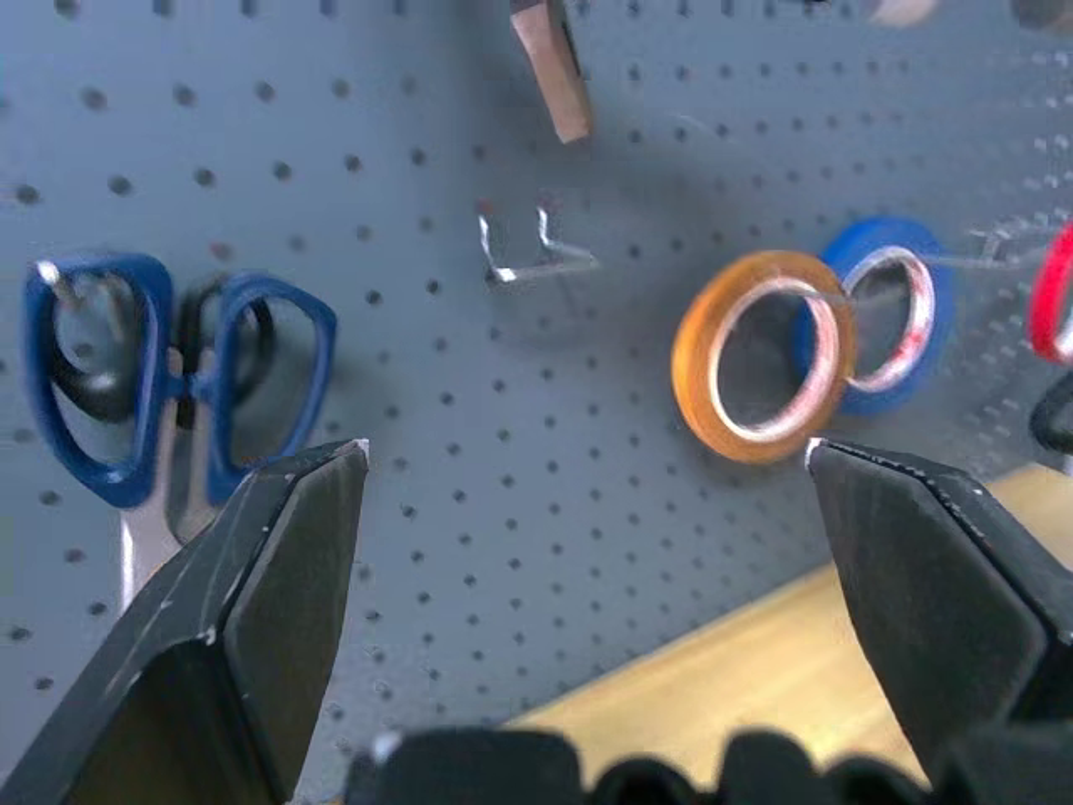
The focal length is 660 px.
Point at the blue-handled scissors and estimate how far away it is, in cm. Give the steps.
Location: (170, 378)
Opposite edges: (52, 449), (334, 315)
Apparent size = √((334 - 52)² + (449 - 315)²) = 312 px
Physical size ≈ 9.1 cm
Depth = focal length · physical size / apparent size = 660 · 9.1 / 312 = 19.2 cm
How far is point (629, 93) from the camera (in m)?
0.272
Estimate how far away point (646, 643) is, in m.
0.402
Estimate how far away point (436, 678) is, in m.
0.337
